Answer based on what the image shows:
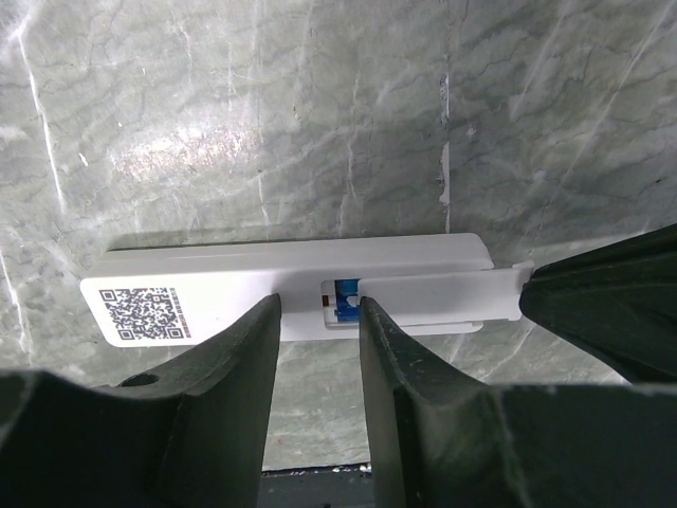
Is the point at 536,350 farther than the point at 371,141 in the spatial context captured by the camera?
Yes

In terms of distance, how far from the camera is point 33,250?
6.43 inches

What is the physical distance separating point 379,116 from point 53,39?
101mm

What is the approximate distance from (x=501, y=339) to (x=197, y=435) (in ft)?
0.531

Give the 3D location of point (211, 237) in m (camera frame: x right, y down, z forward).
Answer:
(-0.049, -0.007, 0.161)

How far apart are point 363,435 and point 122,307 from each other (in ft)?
0.490

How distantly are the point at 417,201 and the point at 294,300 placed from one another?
0.058 metres

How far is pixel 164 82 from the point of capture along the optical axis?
0.129m

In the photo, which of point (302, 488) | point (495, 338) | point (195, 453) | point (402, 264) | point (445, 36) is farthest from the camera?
point (302, 488)

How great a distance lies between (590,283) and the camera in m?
0.117

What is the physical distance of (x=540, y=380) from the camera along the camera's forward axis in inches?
8.23

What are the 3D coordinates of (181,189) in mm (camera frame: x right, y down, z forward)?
(-56, -24, 150)

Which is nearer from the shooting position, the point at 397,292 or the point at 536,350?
the point at 397,292

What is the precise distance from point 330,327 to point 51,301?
12.3 centimetres

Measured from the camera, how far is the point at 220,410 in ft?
0.250

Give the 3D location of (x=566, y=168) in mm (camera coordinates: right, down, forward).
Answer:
(81, -31, 146)

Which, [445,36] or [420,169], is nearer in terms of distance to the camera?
[445,36]

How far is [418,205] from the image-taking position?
15.4cm

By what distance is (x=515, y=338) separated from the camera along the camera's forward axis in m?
0.192

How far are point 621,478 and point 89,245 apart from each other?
17.8cm

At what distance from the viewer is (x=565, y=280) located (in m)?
0.126

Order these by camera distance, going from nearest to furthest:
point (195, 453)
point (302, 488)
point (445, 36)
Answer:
point (195, 453), point (445, 36), point (302, 488)

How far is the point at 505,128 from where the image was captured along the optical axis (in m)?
0.138
